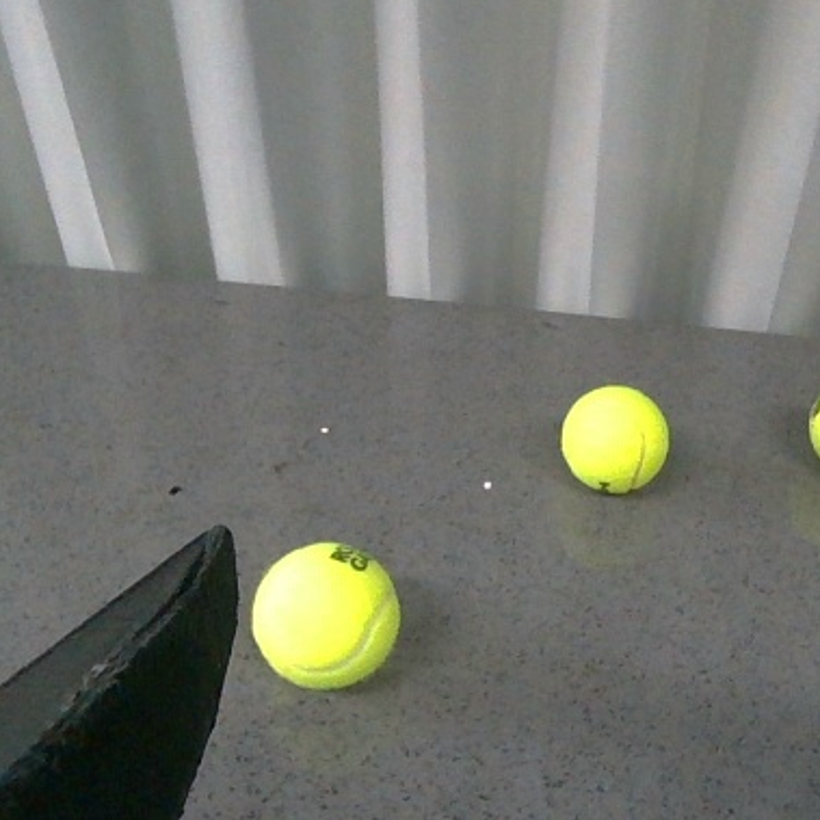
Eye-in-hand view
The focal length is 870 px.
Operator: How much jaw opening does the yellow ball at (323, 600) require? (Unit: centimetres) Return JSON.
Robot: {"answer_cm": 6.4}
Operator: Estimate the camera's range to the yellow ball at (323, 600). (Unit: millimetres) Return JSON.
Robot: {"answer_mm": 375}
